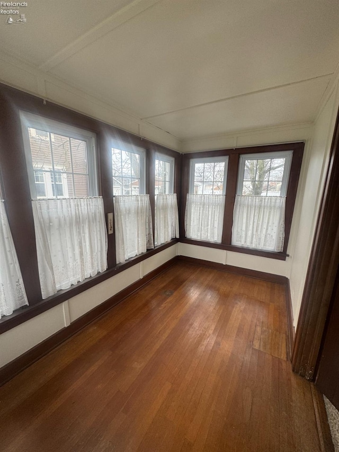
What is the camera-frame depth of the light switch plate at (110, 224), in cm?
214.5
